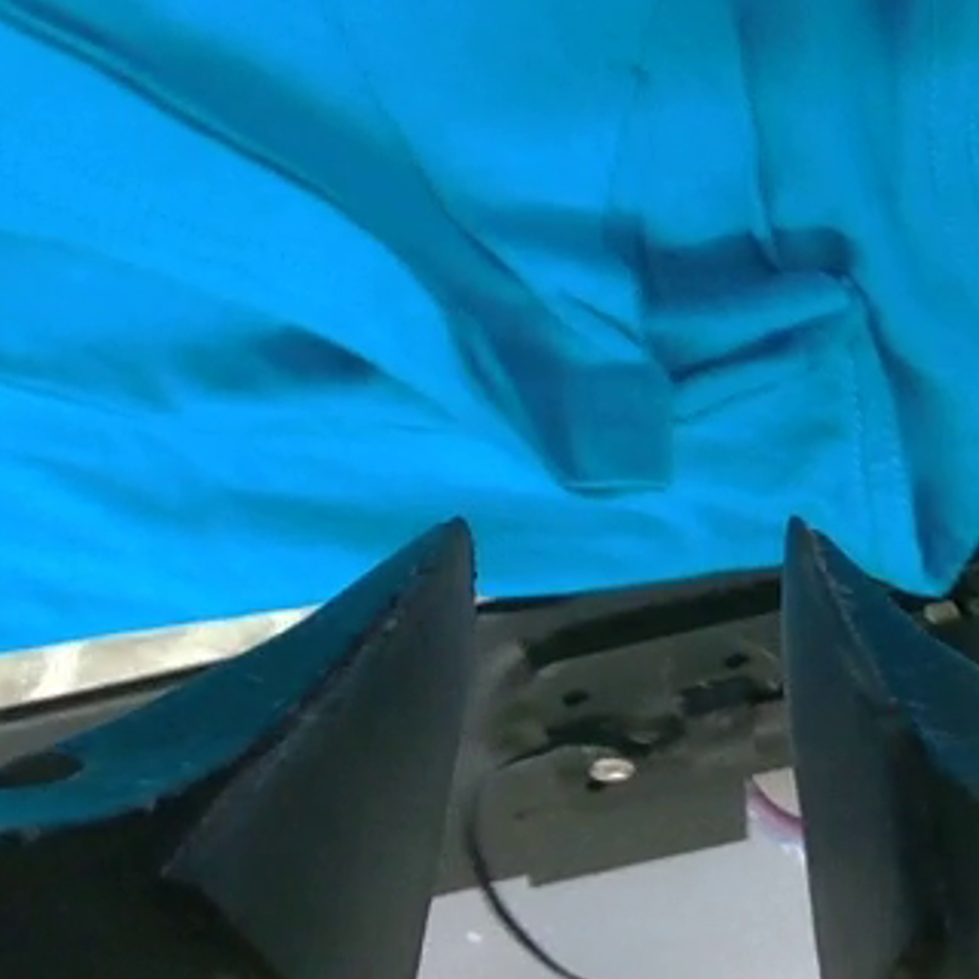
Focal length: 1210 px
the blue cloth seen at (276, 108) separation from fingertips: 9.2 cm.
